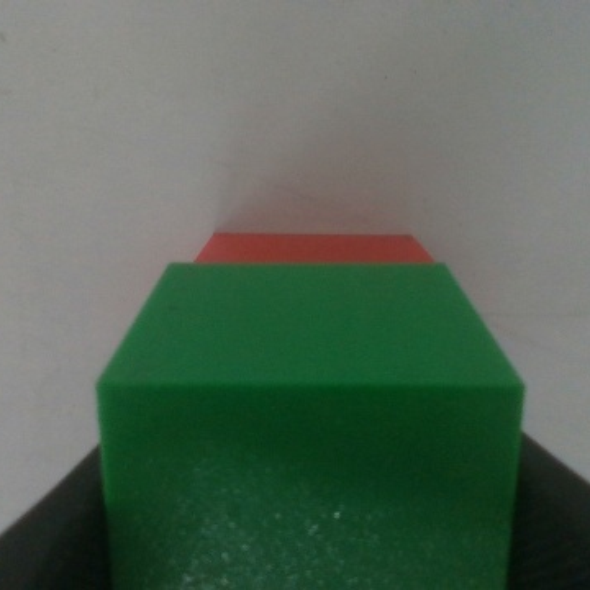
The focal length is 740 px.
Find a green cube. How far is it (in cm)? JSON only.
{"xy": [312, 390], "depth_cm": 9.0}
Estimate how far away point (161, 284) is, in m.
0.13
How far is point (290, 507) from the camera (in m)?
0.09
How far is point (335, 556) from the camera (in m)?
0.09
